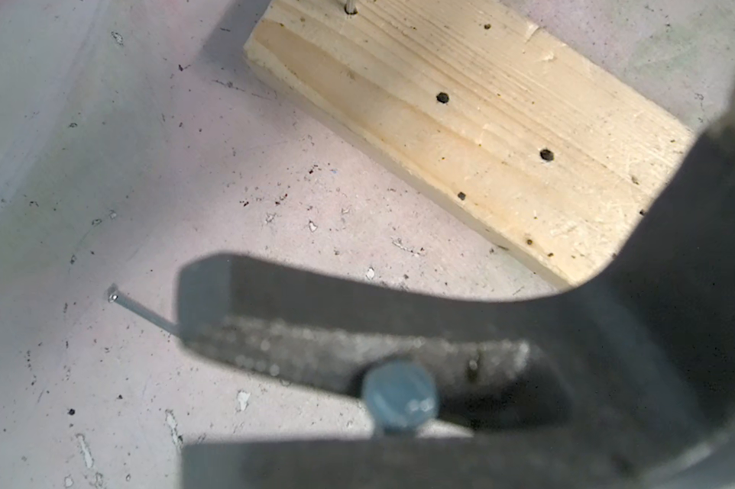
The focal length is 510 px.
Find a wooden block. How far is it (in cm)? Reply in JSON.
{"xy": [454, 90], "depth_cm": 21.5}
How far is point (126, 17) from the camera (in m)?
0.26
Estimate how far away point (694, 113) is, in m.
0.25
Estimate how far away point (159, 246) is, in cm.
25.6
